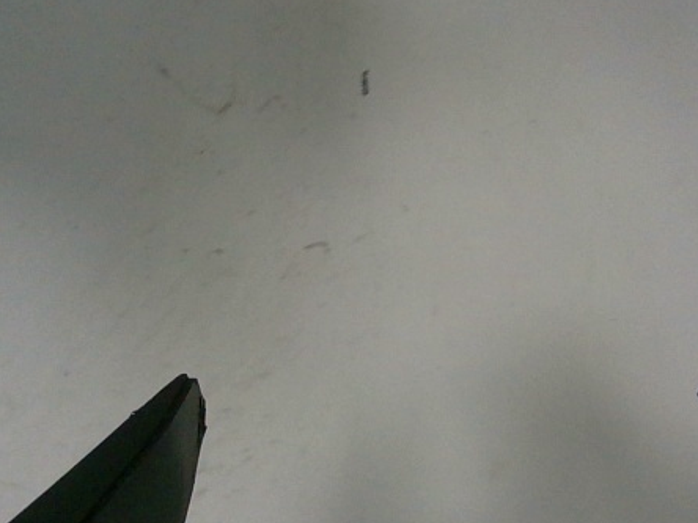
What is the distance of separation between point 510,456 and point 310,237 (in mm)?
117

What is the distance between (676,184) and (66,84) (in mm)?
255

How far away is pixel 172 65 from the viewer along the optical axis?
225 millimetres

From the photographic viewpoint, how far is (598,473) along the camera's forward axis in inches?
10.09

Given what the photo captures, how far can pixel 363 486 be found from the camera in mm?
231

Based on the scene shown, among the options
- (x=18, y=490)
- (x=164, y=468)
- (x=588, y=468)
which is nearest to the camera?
(x=164, y=468)

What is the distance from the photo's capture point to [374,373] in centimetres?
23.5

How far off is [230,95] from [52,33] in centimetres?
6.2

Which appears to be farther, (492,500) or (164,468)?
(492,500)

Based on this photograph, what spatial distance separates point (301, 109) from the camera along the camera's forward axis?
0.235m

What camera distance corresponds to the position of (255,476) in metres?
0.222

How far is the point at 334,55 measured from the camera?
0.788 feet

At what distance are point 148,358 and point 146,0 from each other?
12.7 centimetres

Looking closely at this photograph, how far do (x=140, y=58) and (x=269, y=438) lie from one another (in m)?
0.142

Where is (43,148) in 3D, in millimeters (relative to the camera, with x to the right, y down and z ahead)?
(-103, -38, 212)

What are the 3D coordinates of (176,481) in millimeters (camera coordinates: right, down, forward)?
(-25, 32, 94)

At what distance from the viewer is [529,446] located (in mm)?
249

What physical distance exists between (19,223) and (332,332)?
112mm

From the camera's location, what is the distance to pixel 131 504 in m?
0.083

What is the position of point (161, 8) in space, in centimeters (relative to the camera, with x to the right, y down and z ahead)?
(-6.8, -9.2, 22.5)

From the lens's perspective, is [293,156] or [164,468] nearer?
[164,468]

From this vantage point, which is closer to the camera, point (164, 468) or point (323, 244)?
point (164, 468)

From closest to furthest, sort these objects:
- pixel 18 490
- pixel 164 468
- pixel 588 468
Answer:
pixel 164 468
pixel 18 490
pixel 588 468
